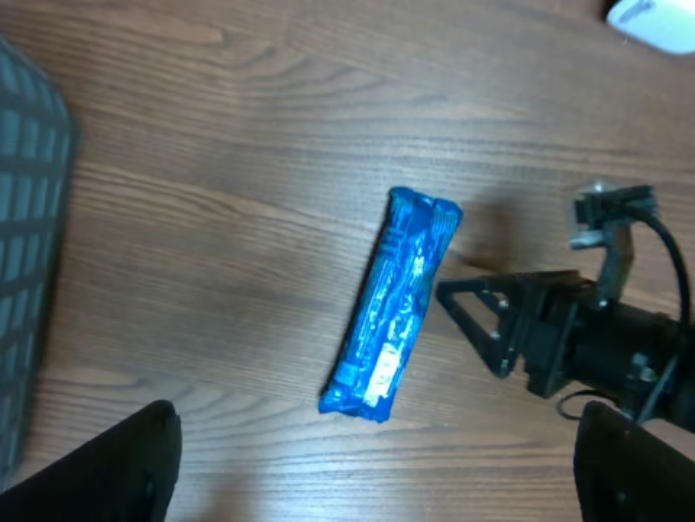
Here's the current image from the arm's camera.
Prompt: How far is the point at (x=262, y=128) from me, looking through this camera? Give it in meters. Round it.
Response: 0.38 m.

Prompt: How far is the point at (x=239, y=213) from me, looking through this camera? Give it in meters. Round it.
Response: 0.39 m.

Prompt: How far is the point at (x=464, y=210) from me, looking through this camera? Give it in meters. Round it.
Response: 0.40 m.

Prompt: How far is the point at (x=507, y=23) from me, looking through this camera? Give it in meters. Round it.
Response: 0.39 m.

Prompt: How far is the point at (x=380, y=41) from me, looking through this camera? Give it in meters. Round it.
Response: 0.38 m.

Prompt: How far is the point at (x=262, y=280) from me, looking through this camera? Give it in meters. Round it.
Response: 0.39 m.

